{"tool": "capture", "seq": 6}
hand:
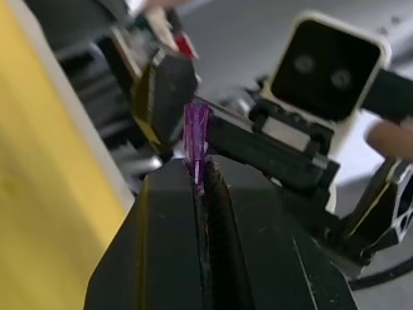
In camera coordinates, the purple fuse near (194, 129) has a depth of 4.0 inches.
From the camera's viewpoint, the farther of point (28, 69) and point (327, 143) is point (28, 69).
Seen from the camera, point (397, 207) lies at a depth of 8.7 inches.
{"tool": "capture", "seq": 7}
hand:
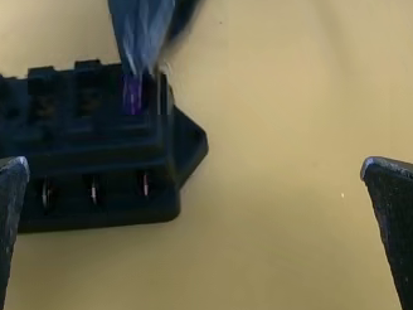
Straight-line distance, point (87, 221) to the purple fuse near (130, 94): 1.6 inches.
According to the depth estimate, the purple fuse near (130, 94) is 5.4 inches from the camera.
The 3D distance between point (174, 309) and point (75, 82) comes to 2.8 inches.
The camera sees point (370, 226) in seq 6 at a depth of 8.9 inches.
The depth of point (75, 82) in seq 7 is 5.8 inches.
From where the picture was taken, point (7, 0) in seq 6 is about 25.2 inches away.
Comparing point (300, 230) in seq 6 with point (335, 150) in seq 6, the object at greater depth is point (335, 150) in seq 6.
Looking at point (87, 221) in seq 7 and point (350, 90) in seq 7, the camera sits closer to point (87, 221) in seq 7.
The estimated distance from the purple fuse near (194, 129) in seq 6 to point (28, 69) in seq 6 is 20.1 inches.
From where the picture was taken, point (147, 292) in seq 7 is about 5.3 inches away.
